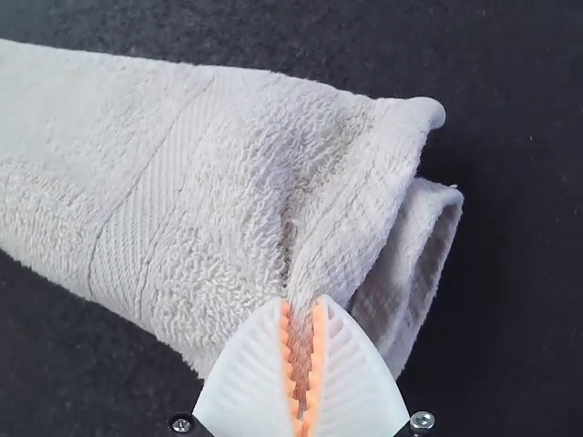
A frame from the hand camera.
What distance separates the spot at x=571, y=245 from the camera? In millimetres, please.
Answer:
Approximately 140 millimeters.
What distance is the spot at x=429, y=256 from the camera at? In millimetres, please.
Answer:
Estimated at 141 millimeters.
What's the straight distance from the spot at x=528, y=245 over to the spot at x=37, y=314? In millimetres, please.
Answer:
Around 198 millimeters, point to point.
How far is the spot at x=481, y=177 from where the picture was taken? In millimetres, please.
Answer:
Close to 152 millimeters.
How far into the scene is the spot at x=553, y=405, counting from the camera? In millimetres, please.
Answer:
131 millimeters, roughly.
For this image, determine the depth of the spot at x=37, y=314. In millimetres, please.
Answer:
Somewhere near 193 millimeters.
How far is the spot at x=528, y=245 from me, looking through this camera? In millimetres, please.
Answer:
I'd say 144 millimeters.
